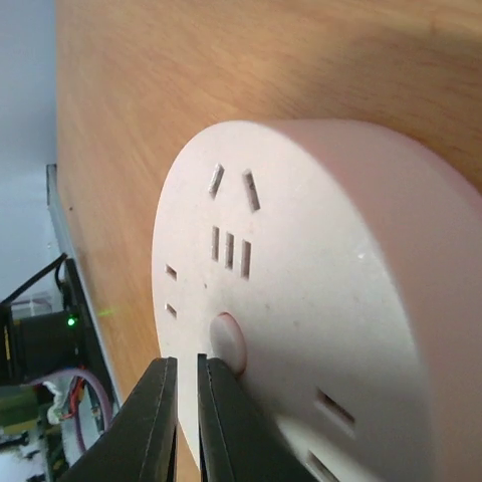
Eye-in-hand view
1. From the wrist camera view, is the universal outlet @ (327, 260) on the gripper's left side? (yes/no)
No
